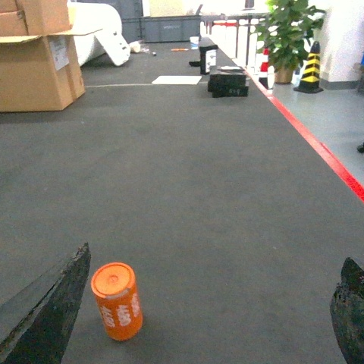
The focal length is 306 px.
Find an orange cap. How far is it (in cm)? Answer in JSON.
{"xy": [113, 278], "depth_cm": 32.2}
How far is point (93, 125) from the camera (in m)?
0.971
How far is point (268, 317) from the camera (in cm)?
36.8
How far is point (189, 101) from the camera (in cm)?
115.3
